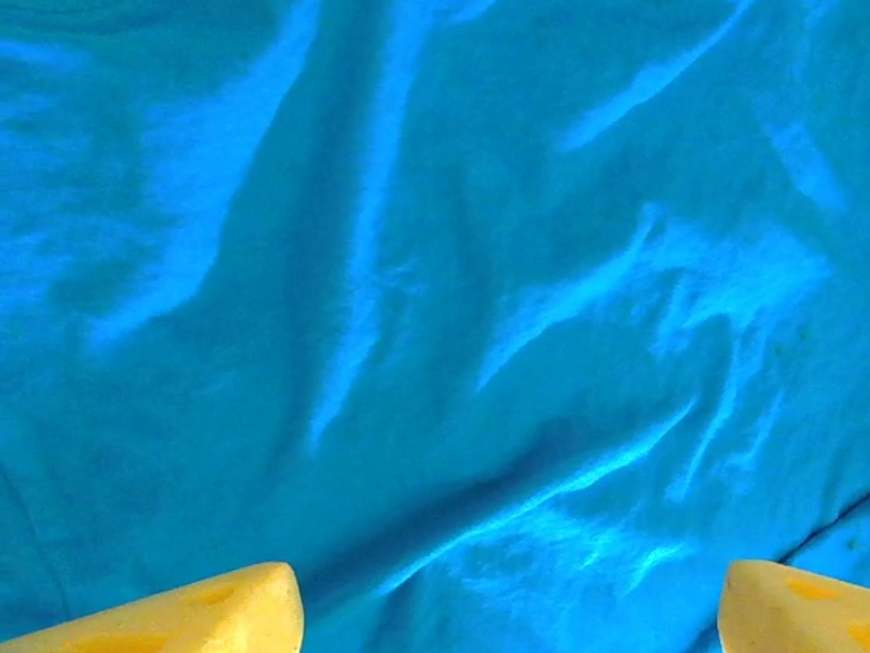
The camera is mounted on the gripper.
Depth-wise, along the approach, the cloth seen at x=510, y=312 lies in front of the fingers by 119 mm.
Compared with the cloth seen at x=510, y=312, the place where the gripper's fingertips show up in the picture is lower.
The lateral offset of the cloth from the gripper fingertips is 1 mm to the right.
